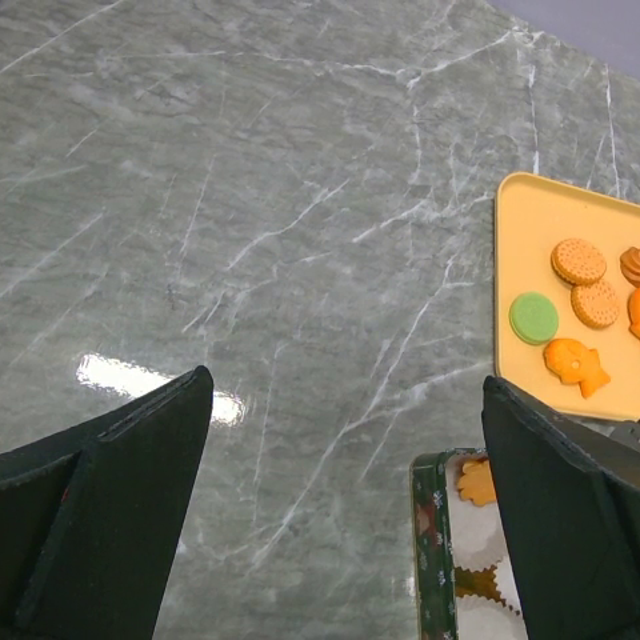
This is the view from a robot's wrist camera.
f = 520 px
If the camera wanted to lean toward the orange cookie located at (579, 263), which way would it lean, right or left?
right

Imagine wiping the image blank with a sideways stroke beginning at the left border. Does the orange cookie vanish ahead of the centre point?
no

